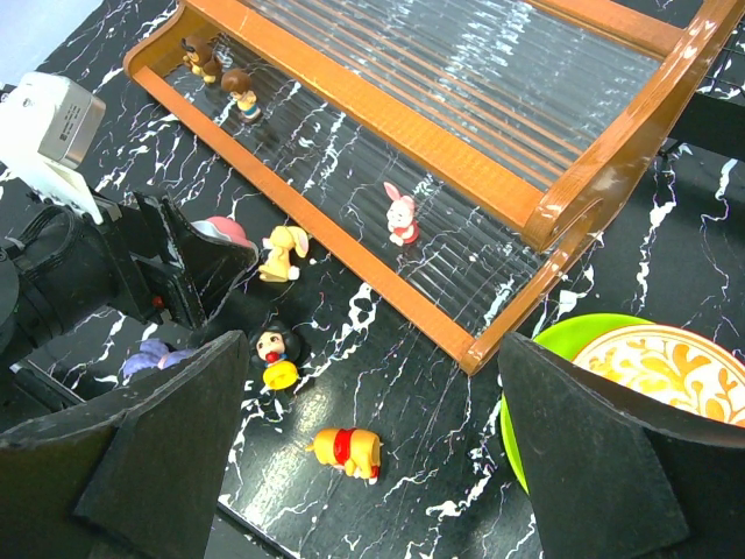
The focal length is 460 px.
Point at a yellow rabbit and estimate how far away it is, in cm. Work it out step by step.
Position in the image: (277, 270)
Edge pixels: (279, 282), (288, 226)
Size in pixels = √((288 − 279)² + (282 − 226)²) = 57 px
True size ≈ 4.9 cm
Depth = focal length × true size ÷ size in pixels = 460 × 4.9 ÷ 57 = 39.5 cm
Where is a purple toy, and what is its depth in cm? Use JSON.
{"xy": [154, 355], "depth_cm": 36.2}
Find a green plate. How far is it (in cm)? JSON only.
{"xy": [570, 334], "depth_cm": 32.2}
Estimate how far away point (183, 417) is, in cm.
10.0
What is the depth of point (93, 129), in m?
0.242
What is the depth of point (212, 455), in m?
0.117
